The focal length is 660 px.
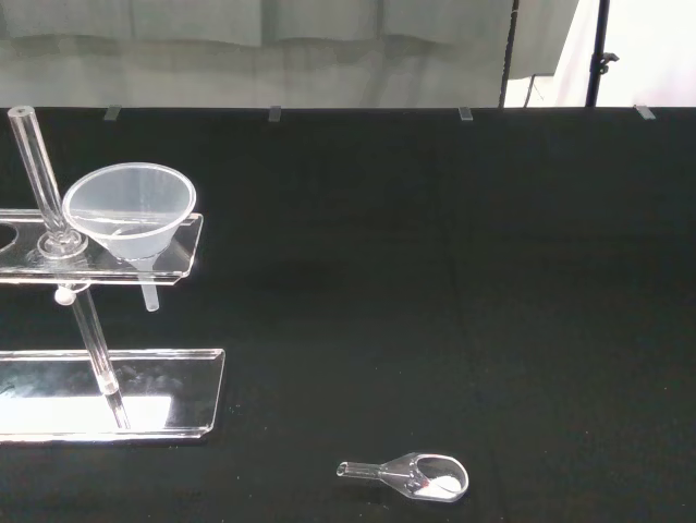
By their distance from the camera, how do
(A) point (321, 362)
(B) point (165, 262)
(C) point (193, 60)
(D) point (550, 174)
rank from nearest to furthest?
1. (B) point (165, 262)
2. (A) point (321, 362)
3. (D) point (550, 174)
4. (C) point (193, 60)

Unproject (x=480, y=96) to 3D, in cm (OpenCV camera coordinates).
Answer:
(26.2, -32.6, 131.5)

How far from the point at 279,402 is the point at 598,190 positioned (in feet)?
1.720

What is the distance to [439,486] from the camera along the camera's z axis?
53.5 cm

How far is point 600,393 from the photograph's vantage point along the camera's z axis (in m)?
0.617

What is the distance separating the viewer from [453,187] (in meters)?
0.877

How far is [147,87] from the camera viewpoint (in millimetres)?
1268

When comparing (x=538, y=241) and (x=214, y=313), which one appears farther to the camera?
(x=538, y=241)

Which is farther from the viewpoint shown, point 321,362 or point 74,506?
point 321,362

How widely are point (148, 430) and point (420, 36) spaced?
0.896 metres

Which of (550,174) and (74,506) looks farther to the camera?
(550,174)

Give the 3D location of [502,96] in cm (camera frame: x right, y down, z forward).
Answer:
(30.2, -32.3, 130.7)

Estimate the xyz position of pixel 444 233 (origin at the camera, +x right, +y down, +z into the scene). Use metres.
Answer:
(0.117, -0.034, 0.801)

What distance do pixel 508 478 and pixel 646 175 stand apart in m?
0.533

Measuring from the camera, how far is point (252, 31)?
1.183 metres

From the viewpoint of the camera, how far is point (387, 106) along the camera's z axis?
131.7 centimetres

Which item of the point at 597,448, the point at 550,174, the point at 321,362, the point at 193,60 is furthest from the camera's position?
the point at 193,60

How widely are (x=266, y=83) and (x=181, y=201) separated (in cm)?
84.4

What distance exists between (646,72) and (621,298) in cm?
81.6

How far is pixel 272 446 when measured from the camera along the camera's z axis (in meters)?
0.569

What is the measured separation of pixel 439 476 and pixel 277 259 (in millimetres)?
321

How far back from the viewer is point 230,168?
90.9cm

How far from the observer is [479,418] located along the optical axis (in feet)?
1.948
